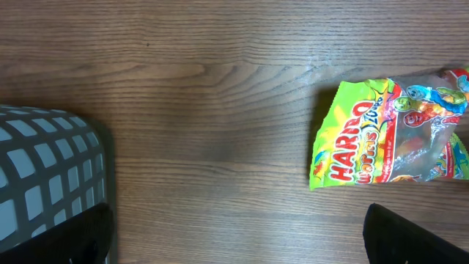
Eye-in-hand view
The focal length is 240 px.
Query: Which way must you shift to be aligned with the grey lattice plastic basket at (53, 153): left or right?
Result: left
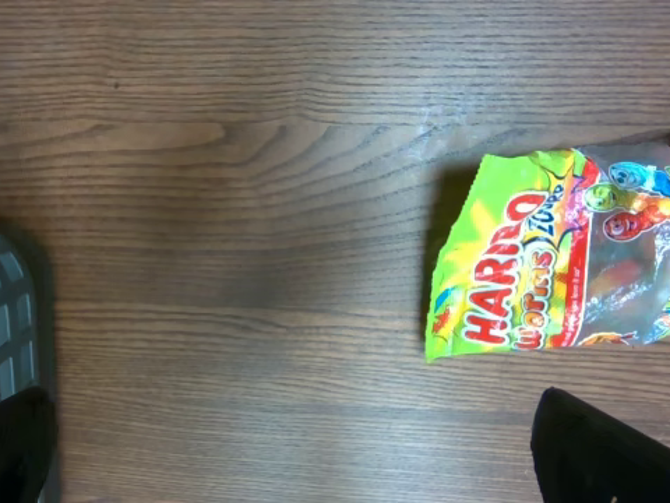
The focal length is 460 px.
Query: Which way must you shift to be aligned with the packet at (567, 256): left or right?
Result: right
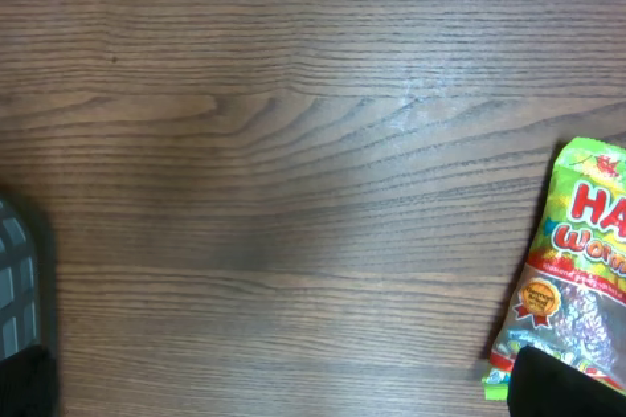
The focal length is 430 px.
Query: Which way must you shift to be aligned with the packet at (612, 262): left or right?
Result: right
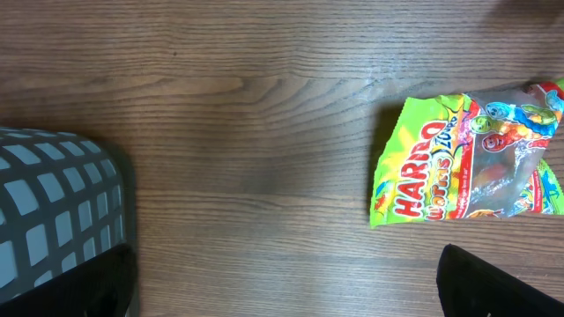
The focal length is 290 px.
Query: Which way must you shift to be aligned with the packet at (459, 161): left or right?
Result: right
